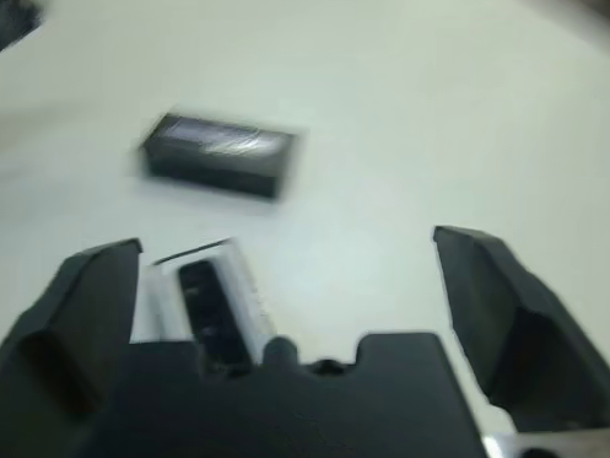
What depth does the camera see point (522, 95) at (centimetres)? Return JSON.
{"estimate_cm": 41}

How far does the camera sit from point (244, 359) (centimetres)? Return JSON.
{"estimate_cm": 17}

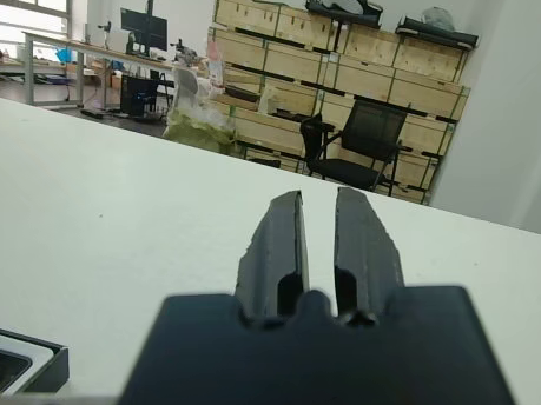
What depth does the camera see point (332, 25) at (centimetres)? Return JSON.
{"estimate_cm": 246}

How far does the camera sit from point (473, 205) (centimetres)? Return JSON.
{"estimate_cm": 209}

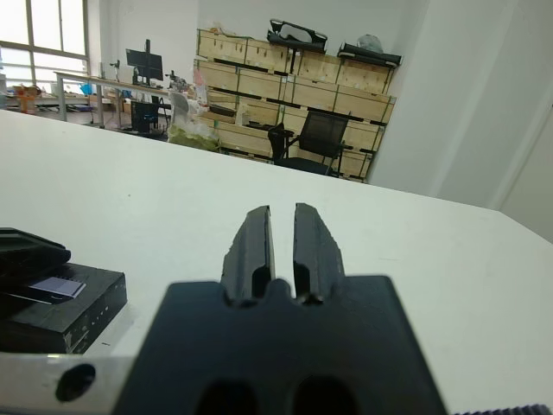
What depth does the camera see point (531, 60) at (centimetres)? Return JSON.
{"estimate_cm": 170}

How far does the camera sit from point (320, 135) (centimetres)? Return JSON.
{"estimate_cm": 224}

